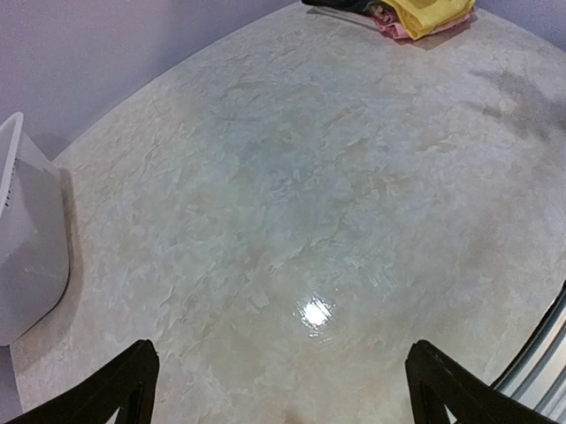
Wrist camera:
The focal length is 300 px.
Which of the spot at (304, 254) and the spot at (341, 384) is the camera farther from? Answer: The spot at (304, 254)
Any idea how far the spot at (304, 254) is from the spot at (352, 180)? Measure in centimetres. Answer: 9.6 centimetres
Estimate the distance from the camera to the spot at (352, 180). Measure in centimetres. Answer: 31.5 centimetres
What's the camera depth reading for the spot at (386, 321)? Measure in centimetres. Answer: 23.5 centimetres
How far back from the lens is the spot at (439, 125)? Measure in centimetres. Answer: 32.6 centimetres
